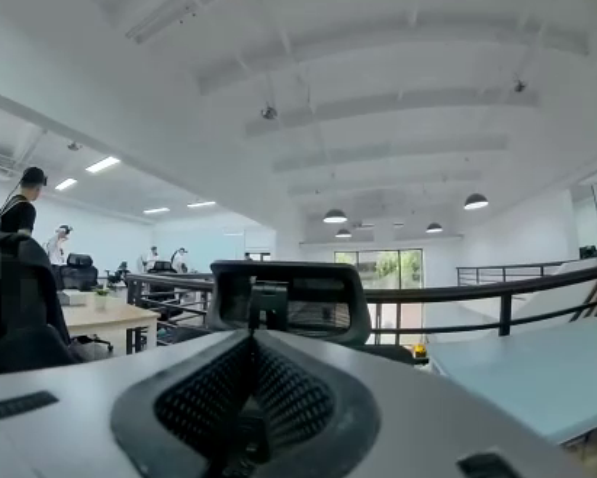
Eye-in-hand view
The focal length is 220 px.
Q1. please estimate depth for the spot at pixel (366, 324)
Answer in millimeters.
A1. 402 mm

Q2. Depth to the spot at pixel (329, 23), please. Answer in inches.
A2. 67.3 in

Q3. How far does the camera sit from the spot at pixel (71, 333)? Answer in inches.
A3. 29.2 in

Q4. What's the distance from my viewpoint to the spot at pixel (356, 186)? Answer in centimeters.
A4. 558.4 cm

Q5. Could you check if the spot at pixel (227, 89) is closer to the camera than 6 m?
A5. yes

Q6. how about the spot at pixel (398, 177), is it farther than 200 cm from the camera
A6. yes

